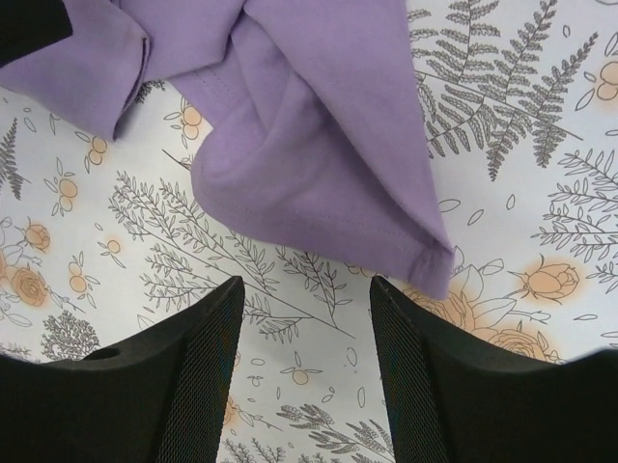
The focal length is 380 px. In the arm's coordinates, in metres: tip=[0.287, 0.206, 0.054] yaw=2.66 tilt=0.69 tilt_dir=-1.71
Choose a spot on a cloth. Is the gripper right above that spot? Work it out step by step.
Cloth: at (312, 163)
Where the gripper would land: (328, 257)
Offset right in the picture ≈ -0.005 m
Offset up in the picture ≈ 0.046 m
Picture right, in the arm's axes = (cos(yaw), sin(yaw)) = (cos(2.66), sin(2.66)) = (-0.886, 0.463)
Picture up, in the arm's axes = (-sin(yaw), cos(yaw)) = (-0.463, -0.886)
Move = offset right * picture right + offset up * picture up = -0.005 * (-0.886, 0.463) + 0.046 * (-0.463, -0.886) = (-0.017, -0.043) m
Target = tip + move = (0.287, 0.206) + (-0.017, -0.043) = (0.270, 0.163) m
Distance to move = sqrt((-0.017)^2 + (-0.043)^2) = 0.046 m
Lined up (within 0.02 m)? 0.046 >= 0.02, so no
